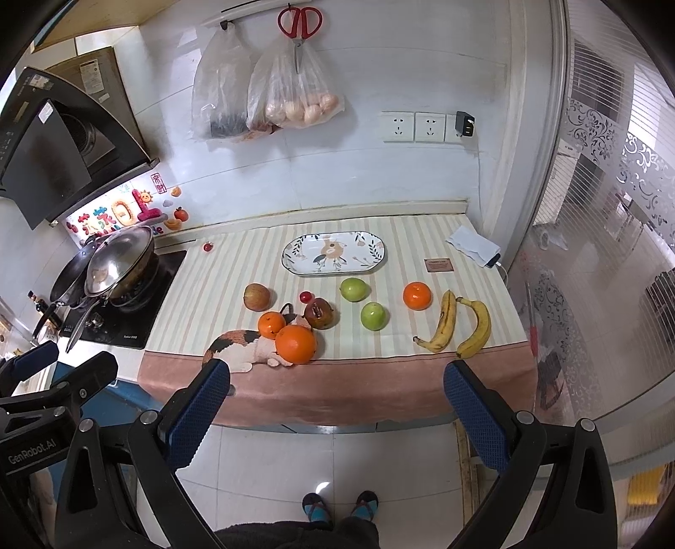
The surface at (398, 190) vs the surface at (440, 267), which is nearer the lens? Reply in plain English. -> The surface at (440, 267), I think.
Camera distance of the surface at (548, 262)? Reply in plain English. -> Around 54 cm.
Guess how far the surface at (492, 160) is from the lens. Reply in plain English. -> That's 59 cm.
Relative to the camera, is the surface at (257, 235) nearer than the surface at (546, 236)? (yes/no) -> no
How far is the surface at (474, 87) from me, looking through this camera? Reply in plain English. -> Roughly 47 cm.
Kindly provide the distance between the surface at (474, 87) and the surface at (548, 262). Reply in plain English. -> Looks like 52 cm.
